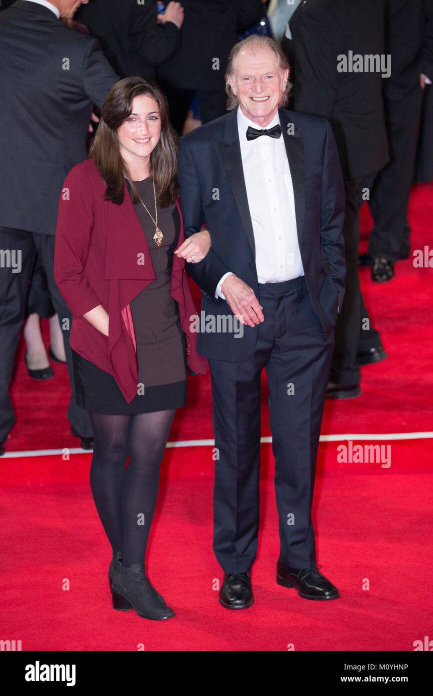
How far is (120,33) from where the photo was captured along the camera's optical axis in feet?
15.6

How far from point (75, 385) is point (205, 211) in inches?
26.2

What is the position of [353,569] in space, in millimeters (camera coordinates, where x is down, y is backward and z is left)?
(753, -3039, -466)

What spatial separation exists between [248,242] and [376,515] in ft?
4.33

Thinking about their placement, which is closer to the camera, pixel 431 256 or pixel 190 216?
pixel 190 216

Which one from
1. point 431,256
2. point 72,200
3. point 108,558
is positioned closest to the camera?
point 72,200

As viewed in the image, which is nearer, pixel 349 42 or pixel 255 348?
pixel 255 348

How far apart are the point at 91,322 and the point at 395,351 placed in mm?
2678

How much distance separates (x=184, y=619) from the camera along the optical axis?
2773 mm

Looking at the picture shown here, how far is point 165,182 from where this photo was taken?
266 centimetres

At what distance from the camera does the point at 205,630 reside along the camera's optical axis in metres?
2.71

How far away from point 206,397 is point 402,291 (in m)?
1.86

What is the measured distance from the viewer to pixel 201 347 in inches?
108

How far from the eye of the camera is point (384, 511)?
3.40 meters

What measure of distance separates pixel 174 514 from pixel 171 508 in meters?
0.05

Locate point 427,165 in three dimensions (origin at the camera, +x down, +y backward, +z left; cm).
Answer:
(-131, -640, -152)

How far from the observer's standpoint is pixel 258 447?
287 cm

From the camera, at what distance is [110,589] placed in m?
2.89

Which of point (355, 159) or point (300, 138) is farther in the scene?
point (355, 159)

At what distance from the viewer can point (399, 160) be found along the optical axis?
5.96 meters

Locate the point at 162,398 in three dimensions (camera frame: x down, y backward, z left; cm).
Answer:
(15, -268, 16)

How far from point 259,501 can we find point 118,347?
72cm

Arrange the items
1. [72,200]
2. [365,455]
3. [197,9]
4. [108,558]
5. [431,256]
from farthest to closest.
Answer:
[431,256] → [197,9] → [365,455] → [108,558] → [72,200]
